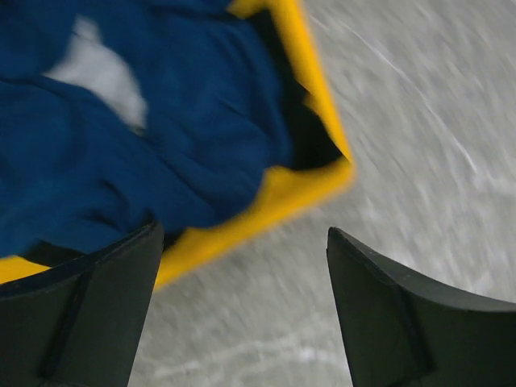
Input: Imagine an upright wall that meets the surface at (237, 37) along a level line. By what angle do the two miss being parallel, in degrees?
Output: around 69°
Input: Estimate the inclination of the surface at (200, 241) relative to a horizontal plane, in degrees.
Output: around 45°
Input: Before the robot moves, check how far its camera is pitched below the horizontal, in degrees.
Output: around 70°
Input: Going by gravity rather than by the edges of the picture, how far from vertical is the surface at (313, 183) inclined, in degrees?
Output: around 67°
